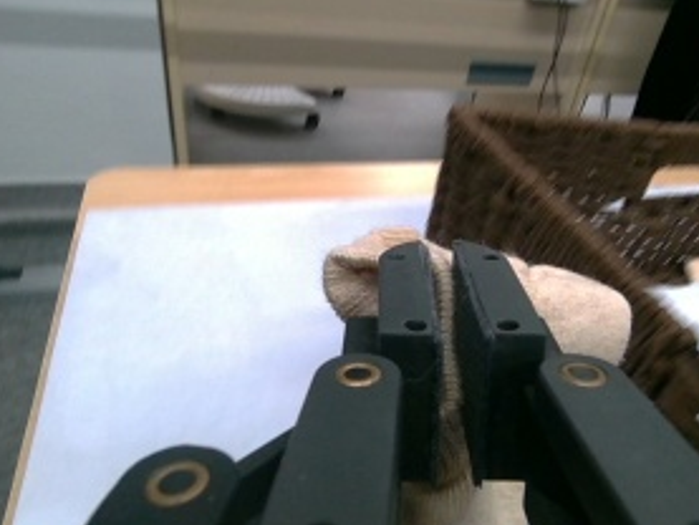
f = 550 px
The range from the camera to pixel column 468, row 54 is 151.7 cm.
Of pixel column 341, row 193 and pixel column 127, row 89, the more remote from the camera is pixel column 127, row 89.
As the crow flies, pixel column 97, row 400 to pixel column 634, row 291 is 23.8 cm.
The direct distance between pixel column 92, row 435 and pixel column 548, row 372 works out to 23.7 cm.
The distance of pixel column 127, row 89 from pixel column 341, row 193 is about 108.6 cm.
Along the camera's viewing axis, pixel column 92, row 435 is 25.1 cm out.
